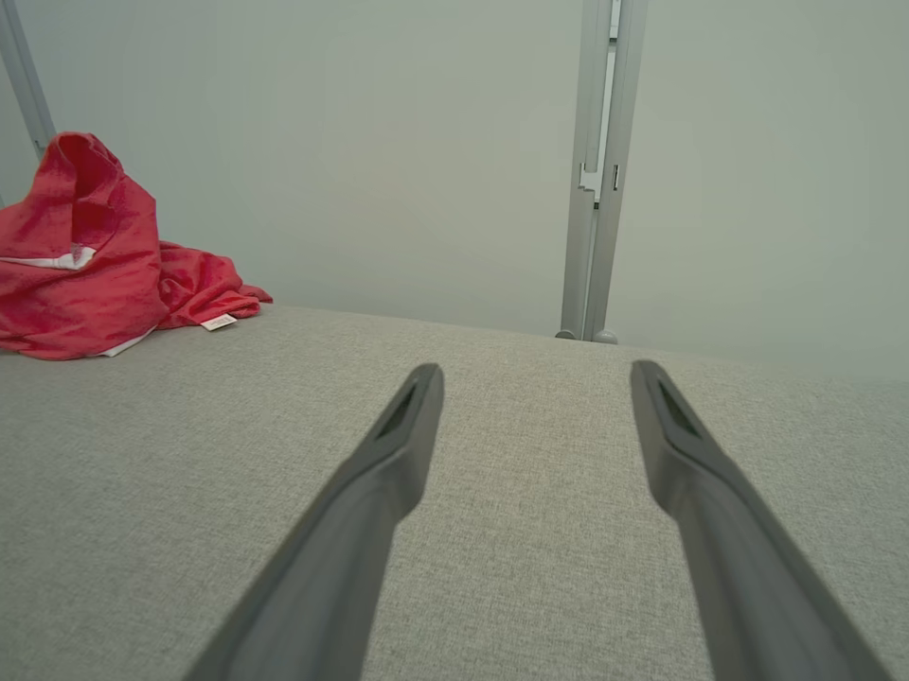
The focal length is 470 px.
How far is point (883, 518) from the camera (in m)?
0.27
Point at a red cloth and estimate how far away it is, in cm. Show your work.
Pixel: (62, 304)
Endpoints: (28, 354), (155, 215)
Apparent size = √((155 - 28)² + (354 - 215)²) = 188 px
Actual size ≈ 16.7 cm
Depth = focal length · actual size / apparent size = 470 · 16.7 / 188 = 41.8 cm
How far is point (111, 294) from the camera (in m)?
0.41
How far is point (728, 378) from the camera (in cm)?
41.8
